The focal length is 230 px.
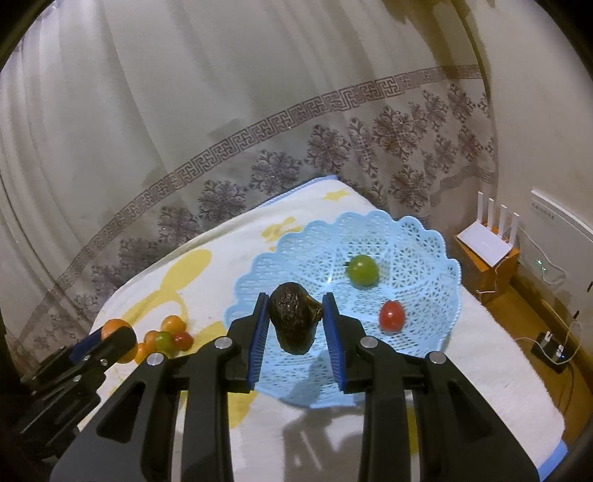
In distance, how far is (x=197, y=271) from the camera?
43.3 cm

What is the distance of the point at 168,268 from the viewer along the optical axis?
502 mm

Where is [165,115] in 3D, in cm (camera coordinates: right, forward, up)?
(-30.8, 42.1, 30.4)

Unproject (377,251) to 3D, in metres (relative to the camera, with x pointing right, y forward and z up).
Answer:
(0.095, 0.249, -0.010)

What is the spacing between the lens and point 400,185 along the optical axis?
56.2 cm

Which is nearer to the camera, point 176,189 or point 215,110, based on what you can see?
point 215,110

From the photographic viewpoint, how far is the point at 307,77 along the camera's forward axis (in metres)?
0.448

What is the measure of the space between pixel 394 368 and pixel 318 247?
21.9 centimetres

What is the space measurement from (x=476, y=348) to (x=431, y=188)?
2.195ft

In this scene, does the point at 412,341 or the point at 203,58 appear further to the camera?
the point at 203,58

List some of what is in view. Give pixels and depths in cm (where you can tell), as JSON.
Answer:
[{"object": "dark wrinkled avocado", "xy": [292, 322], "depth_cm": 11.1}, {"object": "white router", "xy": [489, 236], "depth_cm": 65.2}, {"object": "floor", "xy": [517, 315]}, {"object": "light blue lattice basket", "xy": [426, 296], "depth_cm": 17.8}, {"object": "red tomato", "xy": [391, 315], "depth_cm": 17.6}, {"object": "green tomato", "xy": [361, 270], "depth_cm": 22.6}]

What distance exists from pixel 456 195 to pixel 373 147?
49.0 cm

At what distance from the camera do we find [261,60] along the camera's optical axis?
1.338 ft

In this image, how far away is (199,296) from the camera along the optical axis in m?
0.365

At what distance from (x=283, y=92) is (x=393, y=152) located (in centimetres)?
31.1

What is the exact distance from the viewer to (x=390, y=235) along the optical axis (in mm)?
237

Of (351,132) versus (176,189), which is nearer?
(351,132)

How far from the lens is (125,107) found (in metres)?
0.372
